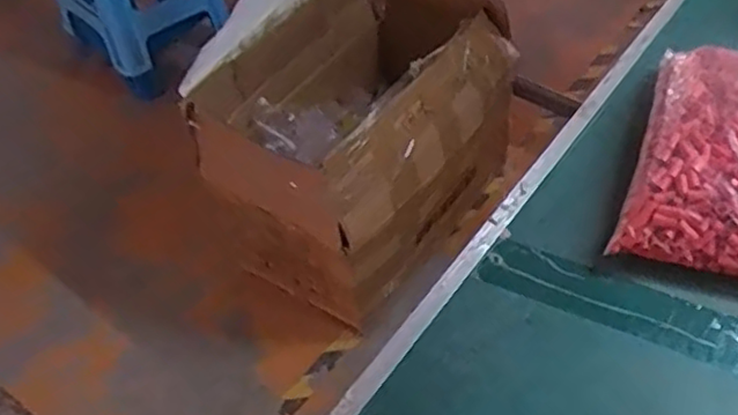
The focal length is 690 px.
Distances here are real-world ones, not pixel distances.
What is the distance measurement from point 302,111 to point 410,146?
354mm

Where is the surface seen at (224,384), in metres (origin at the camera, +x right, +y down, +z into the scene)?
(-0.286, 0.364, 1.439)

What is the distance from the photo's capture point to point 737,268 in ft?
1.99

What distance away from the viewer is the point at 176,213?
168.5 centimetres

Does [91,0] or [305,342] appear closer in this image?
[305,342]

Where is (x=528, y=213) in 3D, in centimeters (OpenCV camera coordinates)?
(17.0, 0.7, 71.7)

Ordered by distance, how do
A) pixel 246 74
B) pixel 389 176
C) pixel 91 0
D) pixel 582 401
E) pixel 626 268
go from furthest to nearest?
pixel 91 0 → pixel 246 74 → pixel 389 176 → pixel 626 268 → pixel 582 401

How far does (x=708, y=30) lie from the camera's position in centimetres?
88.3

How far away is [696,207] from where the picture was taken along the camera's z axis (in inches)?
24.23

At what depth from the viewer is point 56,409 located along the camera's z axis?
4.979 ft

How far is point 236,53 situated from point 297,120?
0.19m

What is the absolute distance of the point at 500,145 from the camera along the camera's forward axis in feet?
5.56

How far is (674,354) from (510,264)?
0.17m

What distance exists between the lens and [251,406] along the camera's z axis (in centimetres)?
139.2

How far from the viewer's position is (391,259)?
1384mm

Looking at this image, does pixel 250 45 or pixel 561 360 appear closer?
pixel 561 360

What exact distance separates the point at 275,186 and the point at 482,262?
0.69 metres

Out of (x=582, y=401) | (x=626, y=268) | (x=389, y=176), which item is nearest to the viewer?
(x=582, y=401)

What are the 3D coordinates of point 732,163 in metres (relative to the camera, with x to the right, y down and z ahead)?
(0.353, -0.043, 0.636)

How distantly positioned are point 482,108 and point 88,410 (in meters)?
1.04

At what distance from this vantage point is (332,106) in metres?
1.65

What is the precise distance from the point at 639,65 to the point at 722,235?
0.32 meters

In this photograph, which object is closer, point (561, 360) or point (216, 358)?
point (561, 360)
